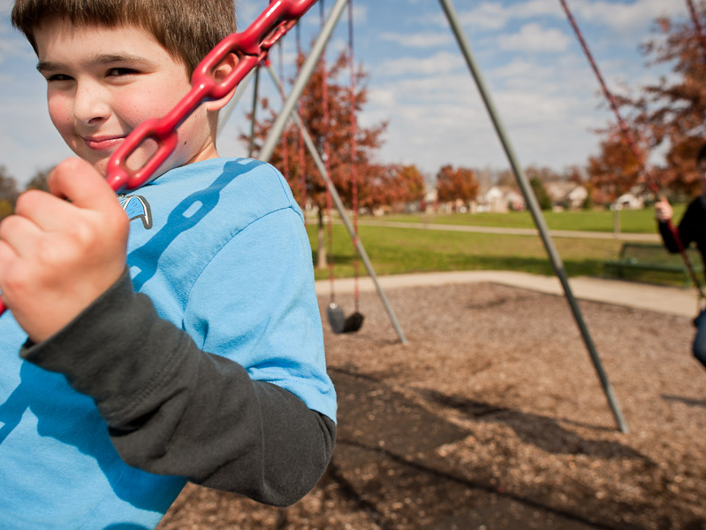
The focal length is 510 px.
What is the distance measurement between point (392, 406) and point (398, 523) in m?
1.67

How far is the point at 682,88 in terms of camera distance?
9573 millimetres

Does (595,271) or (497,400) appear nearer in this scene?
(497,400)

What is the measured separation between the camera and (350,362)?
5.86 metres

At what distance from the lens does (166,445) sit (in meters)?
0.52

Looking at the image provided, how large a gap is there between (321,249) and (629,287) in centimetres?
706

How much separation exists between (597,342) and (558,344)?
490 mm

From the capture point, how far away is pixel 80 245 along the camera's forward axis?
17.2 inches

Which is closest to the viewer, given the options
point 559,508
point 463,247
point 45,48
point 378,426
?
point 45,48

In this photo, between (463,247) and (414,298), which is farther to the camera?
(463,247)

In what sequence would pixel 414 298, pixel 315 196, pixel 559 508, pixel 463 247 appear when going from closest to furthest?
pixel 559 508
pixel 414 298
pixel 315 196
pixel 463 247

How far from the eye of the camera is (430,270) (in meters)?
13.3

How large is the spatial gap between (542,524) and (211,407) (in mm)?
2873

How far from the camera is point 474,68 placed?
11.4ft

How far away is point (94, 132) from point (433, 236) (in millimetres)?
25351

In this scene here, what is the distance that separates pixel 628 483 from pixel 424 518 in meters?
1.41

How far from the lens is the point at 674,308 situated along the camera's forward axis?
8269 millimetres

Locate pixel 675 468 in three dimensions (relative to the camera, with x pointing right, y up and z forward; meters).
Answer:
(2.17, -1.37, 3.54)

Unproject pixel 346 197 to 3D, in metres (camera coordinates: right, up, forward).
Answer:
(-0.16, 1.73, 13.27)

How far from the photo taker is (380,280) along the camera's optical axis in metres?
11.6

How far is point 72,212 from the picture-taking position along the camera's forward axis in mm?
441

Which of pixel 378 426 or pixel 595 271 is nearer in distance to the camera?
pixel 378 426

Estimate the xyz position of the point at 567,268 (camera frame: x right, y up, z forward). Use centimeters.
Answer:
(548, -9, 1332)
